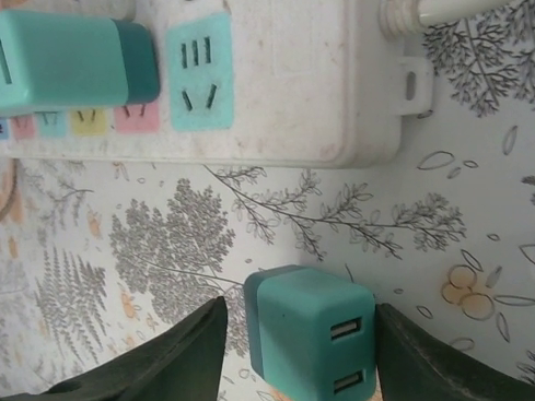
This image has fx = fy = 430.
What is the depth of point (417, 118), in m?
0.129
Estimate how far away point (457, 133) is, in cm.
12.2
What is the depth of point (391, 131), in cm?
12.2
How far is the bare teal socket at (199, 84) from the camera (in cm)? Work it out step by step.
Physical size ≈ 3.4 cm
Opposite edges: (197, 20), (202, 130)
Apparent size = √((202 − 197)² + (130 − 20)²) = 110 px
Distance from the camera = focal length × physical size / apparent size = 430 × 3.4 / 110 = 13.3 cm
